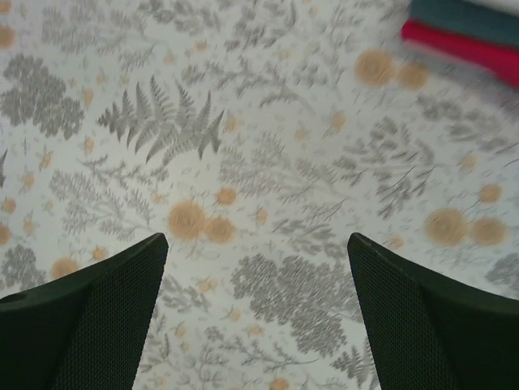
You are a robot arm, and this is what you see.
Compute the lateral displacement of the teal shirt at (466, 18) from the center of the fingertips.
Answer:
0.164 m to the right, roughly.
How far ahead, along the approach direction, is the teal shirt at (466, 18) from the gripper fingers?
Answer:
The teal shirt at (466, 18) is 0.188 m ahead.
